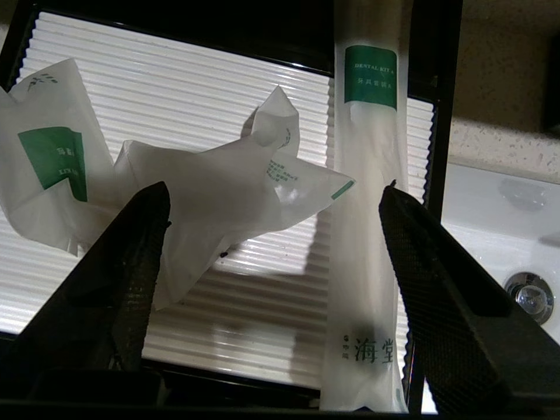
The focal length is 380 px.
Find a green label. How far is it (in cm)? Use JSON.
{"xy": [53, 143], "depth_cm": 13.4}
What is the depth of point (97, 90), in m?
0.174
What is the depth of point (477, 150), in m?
0.265
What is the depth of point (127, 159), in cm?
15.2
